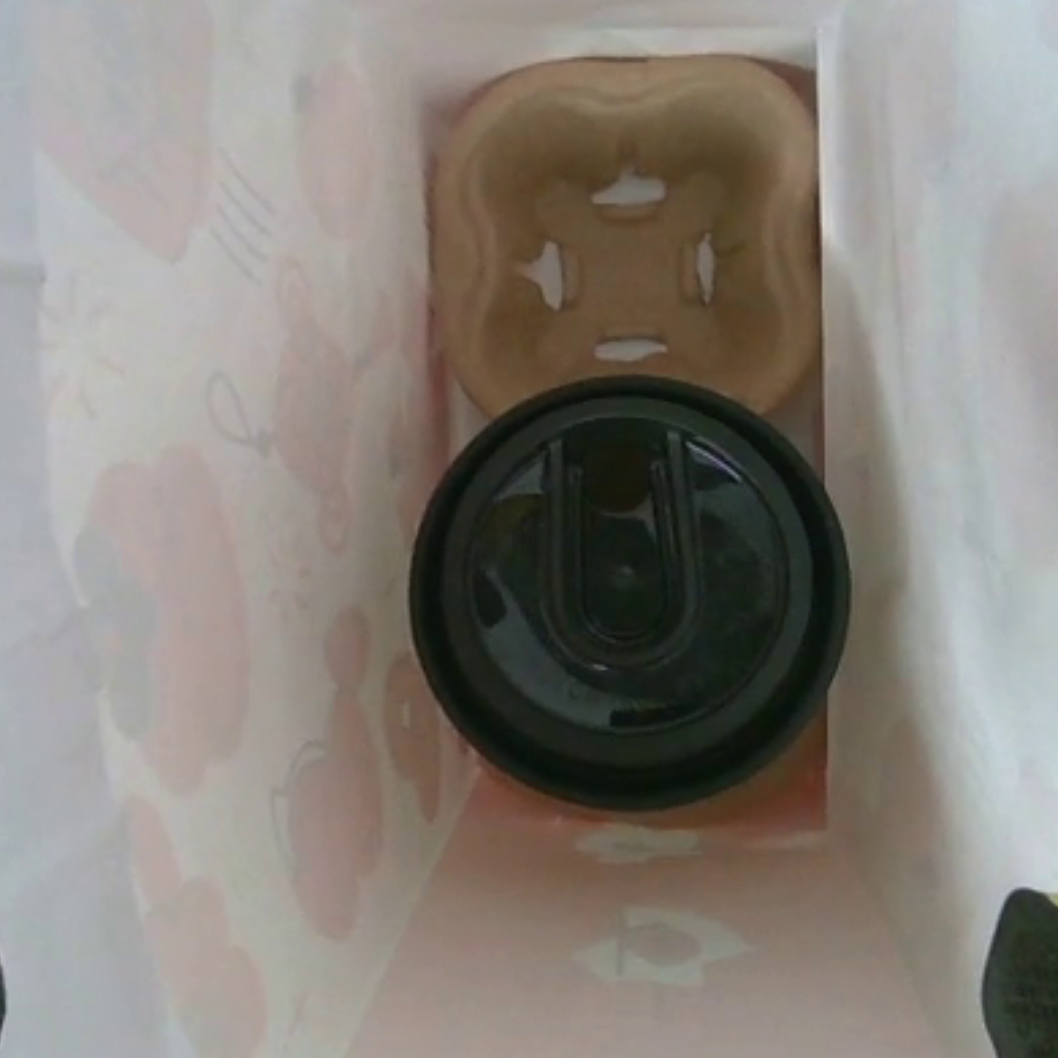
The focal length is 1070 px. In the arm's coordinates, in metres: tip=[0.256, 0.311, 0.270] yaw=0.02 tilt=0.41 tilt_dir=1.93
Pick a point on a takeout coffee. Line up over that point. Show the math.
Takeout coffee: at (628, 590)
Spot straight below the gripper: (572, 697)
Error right in the picture ≈ 0.010 m
Error up in the picture ≈ 0.020 m
Picture right, in the arm's axes = (cos(yaw), sin(yaw)) = (cos(0.02), sin(0.02)) = (1.000, 0.020)
Picture up, in the arm's axes = (-sin(yaw), cos(yaw)) = (-0.020, 1.000)
Move = error right × picture right + error up × picture up = 0.010 × (1.000, 0.020) + 0.020 × (-0.020, 1.000) = (0.010, 0.020) m
Goal = tip + move = (0.256, 0.311) + (0.010, 0.020) = (0.266, 0.331) m
Length of the move = √(0.010² + 0.020²) = 0.022 m
Lined up to begin with (within 0.02 m)? 0.022 ≥ 0.02, so no
